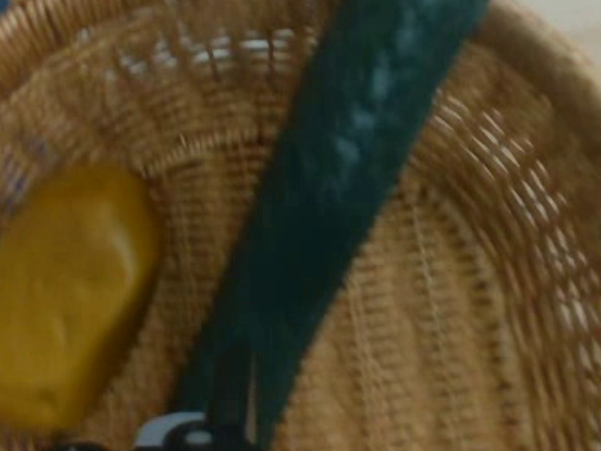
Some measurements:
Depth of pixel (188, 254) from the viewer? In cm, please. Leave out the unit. 34.9
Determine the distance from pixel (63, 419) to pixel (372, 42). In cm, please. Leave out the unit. 16.4
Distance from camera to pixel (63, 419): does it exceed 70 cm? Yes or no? no
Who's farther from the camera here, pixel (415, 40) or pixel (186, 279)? pixel (186, 279)
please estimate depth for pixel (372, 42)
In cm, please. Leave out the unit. 25.2
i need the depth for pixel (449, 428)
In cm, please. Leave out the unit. 32.1
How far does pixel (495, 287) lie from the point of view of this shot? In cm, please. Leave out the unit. 33.1
